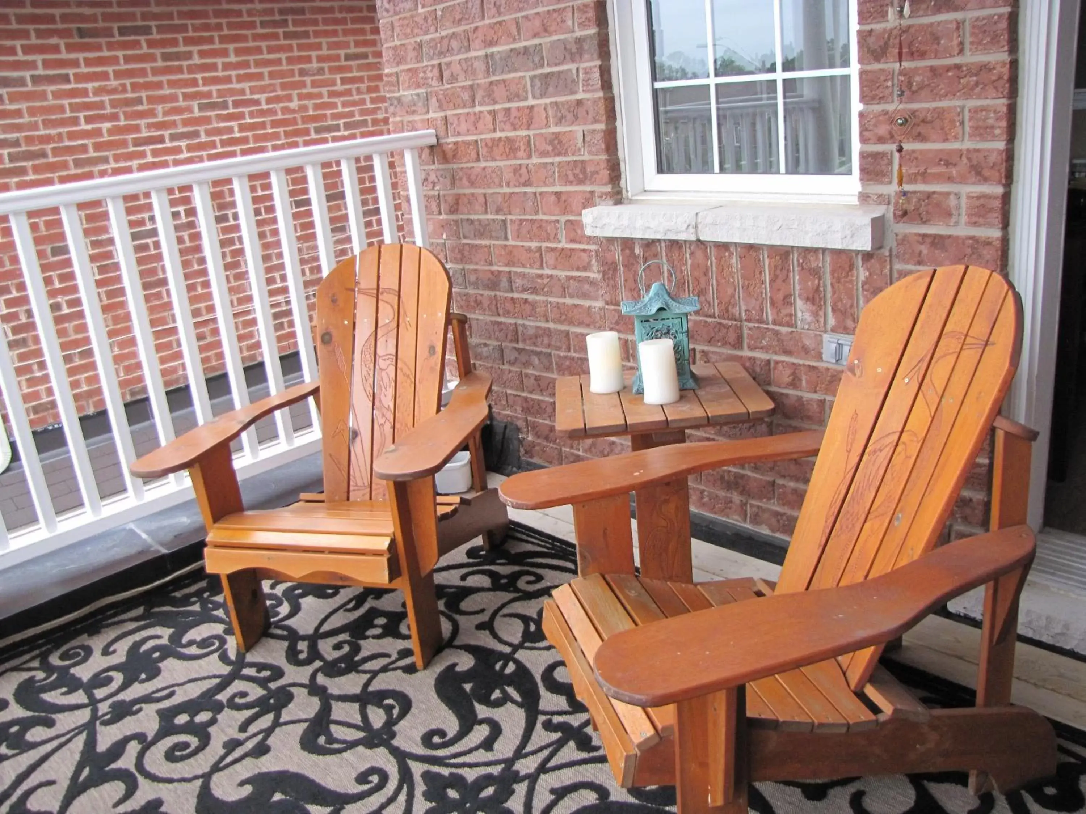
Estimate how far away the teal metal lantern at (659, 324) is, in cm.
238.9
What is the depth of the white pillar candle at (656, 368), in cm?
231.8
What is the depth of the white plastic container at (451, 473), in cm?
323.6
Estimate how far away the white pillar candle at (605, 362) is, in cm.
246.3
